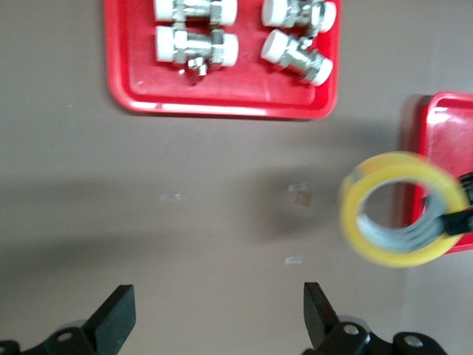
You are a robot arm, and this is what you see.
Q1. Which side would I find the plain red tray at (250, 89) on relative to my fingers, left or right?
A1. right

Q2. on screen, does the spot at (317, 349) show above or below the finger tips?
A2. below

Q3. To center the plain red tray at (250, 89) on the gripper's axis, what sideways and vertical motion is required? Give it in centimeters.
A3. right: 2.7, up: 17.7

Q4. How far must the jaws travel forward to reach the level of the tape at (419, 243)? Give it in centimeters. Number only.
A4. 16.5

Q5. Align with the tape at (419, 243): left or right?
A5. right

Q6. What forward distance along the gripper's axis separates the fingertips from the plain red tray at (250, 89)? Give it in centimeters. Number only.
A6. 29.0

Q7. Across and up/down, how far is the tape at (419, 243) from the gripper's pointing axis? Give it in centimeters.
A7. right: 22.0, down: 2.6

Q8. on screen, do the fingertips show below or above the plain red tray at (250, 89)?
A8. below

